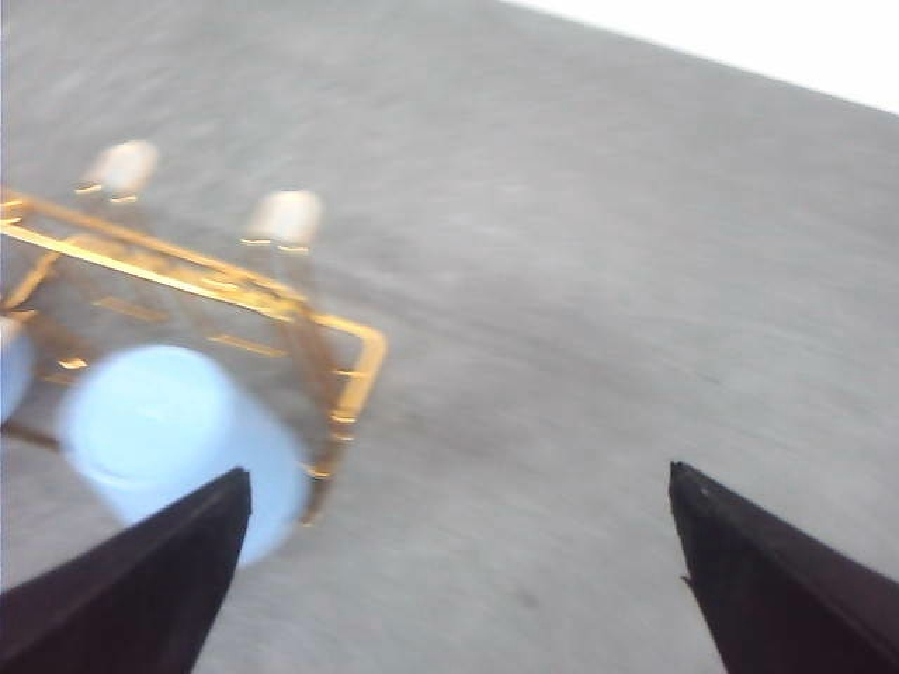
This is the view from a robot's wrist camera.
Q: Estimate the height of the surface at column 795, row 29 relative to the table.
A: 4.4 cm.
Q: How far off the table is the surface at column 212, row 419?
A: 14.4 cm.
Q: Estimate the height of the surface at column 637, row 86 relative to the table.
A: 0.0 cm.
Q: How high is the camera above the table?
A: 37.8 cm.
